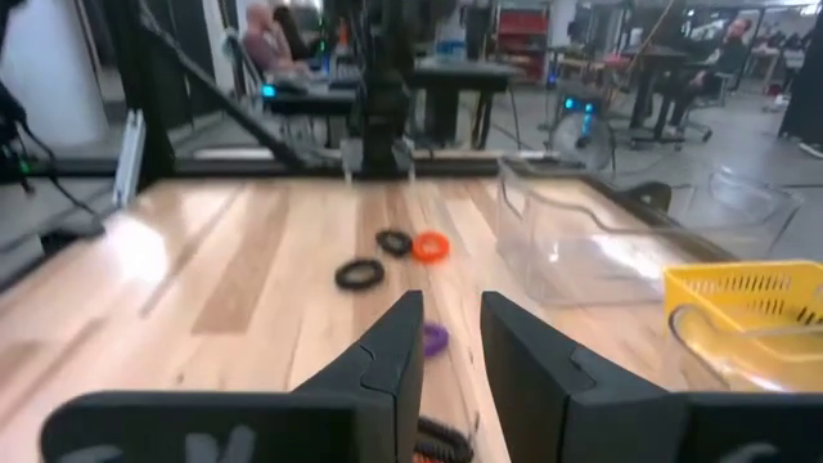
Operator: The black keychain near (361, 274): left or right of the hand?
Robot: left
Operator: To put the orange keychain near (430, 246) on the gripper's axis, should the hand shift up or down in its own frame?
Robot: down
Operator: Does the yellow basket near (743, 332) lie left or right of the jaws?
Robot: right
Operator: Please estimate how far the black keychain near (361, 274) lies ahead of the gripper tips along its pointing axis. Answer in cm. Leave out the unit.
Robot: 29
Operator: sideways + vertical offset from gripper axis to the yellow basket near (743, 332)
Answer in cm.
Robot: right by 20, down by 10
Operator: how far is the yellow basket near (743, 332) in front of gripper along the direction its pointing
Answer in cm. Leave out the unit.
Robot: 14
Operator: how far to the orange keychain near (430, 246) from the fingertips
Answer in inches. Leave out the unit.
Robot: 15
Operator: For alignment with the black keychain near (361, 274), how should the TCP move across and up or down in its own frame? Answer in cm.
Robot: left by 7, down by 13
